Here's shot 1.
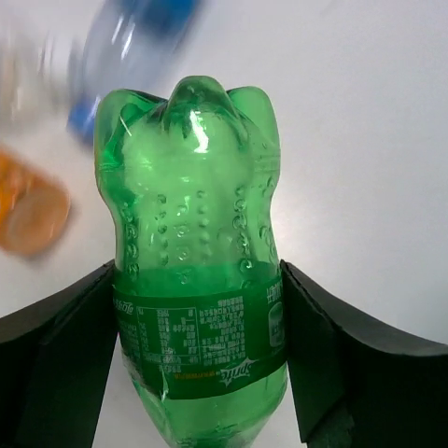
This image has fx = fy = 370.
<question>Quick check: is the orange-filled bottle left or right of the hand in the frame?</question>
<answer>left</answer>
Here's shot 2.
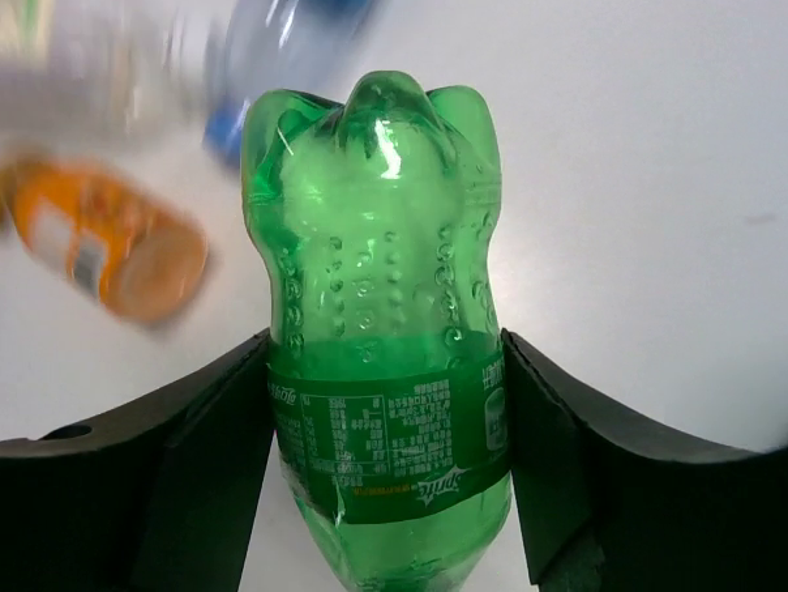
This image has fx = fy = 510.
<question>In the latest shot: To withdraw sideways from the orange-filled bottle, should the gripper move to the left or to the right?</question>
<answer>right</answer>
